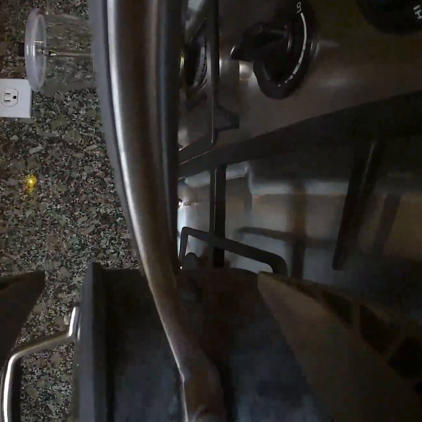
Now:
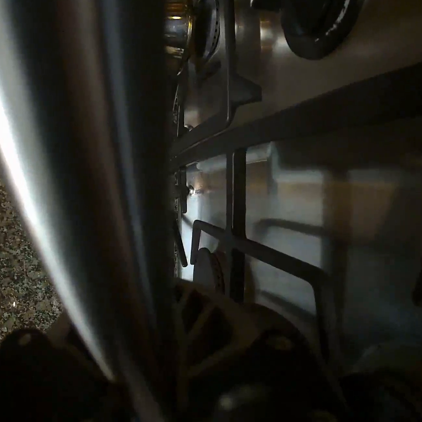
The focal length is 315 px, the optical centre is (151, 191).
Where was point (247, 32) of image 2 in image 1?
[229, 66]
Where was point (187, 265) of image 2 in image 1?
hidden
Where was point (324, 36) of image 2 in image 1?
[284, 83]
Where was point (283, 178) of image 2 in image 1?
[257, 190]
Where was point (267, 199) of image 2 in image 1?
[244, 210]
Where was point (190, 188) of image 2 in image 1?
[179, 201]
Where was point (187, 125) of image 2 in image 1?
[179, 143]
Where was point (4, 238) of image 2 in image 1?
[5, 244]
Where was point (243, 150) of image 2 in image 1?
[224, 167]
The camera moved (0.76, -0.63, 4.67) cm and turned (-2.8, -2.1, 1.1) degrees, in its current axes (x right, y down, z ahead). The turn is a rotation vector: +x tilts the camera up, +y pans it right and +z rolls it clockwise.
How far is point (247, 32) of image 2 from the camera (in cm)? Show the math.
In image 1: (229, 66)
Lens distortion: too large to triangulate
Estimated depth ≈ 22.1 cm
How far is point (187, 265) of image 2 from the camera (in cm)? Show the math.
In image 1: hidden, so can't triangulate
Estimated depth ≈ 38.7 cm
